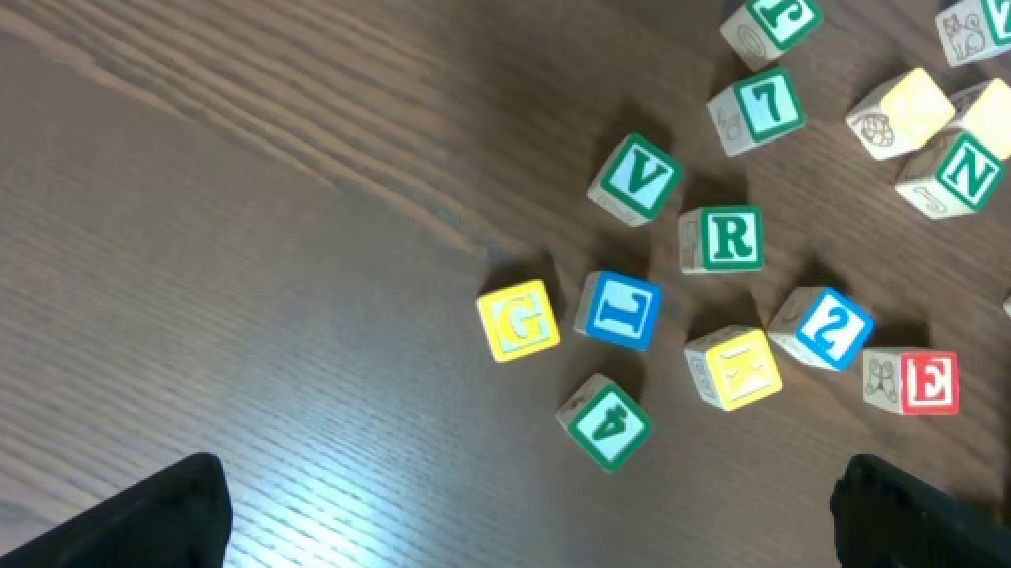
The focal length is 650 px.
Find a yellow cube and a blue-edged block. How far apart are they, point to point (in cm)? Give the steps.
Yellow cube: at (514, 310), depth ≈ 28.7 cm
Blue-edged block: at (622, 302), depth ≈ 29.2 cm
Difference across the image ≈ 4.8 cm
Depth difference = 29.2 - 28.7 = 0.5 cm
Distance = √(difference across the image² + depth difference²) = √(4.8² + 0.5²) = 4.8 cm
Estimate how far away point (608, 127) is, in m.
0.326
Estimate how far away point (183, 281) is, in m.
0.301
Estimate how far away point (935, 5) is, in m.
0.348
